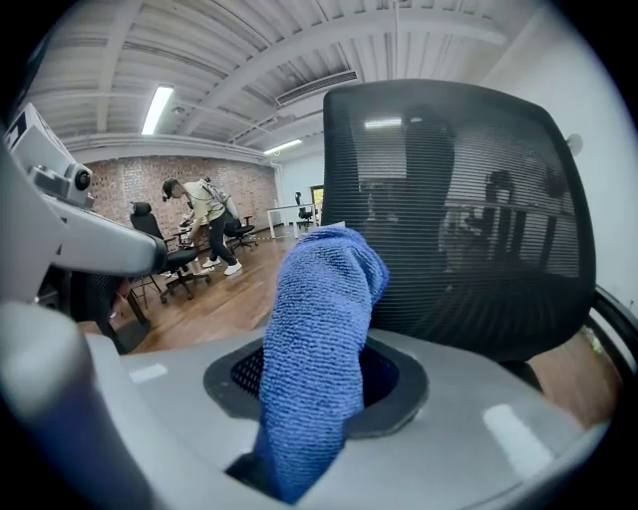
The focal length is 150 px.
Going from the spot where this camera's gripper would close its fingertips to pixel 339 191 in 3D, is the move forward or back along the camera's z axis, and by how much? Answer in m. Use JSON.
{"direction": "forward", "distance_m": 0.057}

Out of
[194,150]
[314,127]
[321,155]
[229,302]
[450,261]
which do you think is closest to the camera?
[450,261]

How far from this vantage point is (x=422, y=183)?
5.37 inches

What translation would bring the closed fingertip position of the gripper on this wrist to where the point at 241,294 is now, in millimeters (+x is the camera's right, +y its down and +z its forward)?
(-716, 384, 1282)

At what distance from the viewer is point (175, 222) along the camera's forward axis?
256.4cm

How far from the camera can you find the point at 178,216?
2615mm

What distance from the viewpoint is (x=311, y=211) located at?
15.660 ft

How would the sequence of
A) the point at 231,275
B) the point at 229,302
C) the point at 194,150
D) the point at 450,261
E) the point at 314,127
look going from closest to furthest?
1. the point at 450,261
2. the point at 229,302
3. the point at 231,275
4. the point at 194,150
5. the point at 314,127

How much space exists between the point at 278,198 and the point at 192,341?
18.025 feet

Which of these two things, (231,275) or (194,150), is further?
(194,150)

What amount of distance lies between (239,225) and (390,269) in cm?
339.8

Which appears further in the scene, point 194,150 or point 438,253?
point 194,150

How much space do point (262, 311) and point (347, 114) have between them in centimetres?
125.4

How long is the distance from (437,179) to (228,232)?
329.4 cm

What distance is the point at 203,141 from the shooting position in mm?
2486

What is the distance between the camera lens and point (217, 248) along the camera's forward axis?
1.778 metres

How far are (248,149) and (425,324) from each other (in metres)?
4.937

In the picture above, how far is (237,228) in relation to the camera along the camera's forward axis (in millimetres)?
2906

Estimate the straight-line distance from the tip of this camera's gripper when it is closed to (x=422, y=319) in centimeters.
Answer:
12.7

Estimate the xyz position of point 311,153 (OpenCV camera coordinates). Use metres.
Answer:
(-0.088, -3.228, 4.515)

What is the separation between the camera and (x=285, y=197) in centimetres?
541.1

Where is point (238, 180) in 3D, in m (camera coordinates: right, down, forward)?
(-2.269, -2.107, 4.026)

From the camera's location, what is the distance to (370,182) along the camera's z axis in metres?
0.154

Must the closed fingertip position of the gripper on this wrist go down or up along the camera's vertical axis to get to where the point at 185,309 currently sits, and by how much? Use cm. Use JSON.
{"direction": "down", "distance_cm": 52.0}

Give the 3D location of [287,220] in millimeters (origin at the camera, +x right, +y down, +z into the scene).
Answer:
(-1015, -1147, 5628)

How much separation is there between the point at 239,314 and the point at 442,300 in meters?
1.301

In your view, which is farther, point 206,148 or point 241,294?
point 206,148
